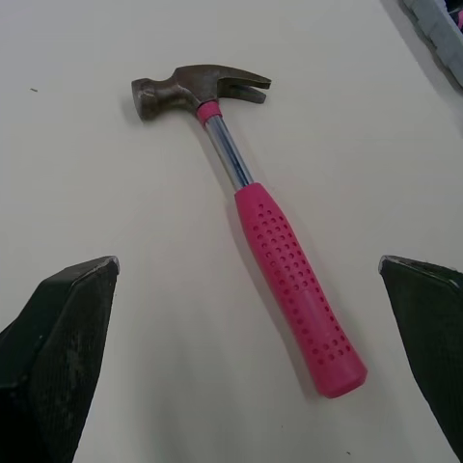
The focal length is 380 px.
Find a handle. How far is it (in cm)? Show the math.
Location: (338, 370)
Edge pixels: (246, 187), (347, 391)
Apparent size = √((347 − 246)² + (391 − 187)²) = 228 px
Physical size ≈ 10.1 cm
Distance = focal length × physical size / apparent size = 380 × 10.1 / 228 = 16.8 cm
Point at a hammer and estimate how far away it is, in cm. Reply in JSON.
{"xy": [194, 89], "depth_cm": 20.1}
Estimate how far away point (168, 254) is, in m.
0.185
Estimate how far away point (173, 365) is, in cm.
16.8
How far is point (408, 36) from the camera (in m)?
0.251
